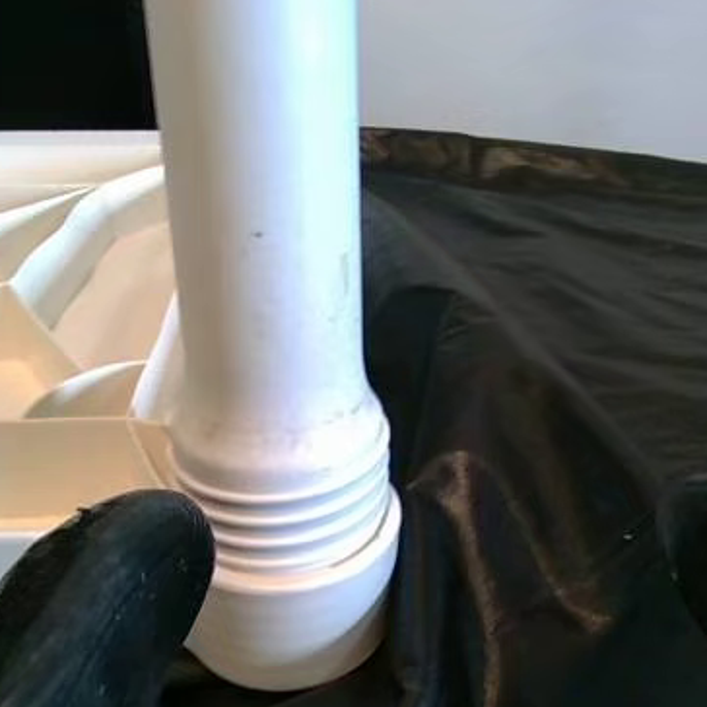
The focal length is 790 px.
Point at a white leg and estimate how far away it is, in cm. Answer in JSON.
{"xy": [278, 414], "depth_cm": 14.6}
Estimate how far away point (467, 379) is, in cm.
23.8
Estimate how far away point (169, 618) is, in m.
0.09
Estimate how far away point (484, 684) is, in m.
0.17
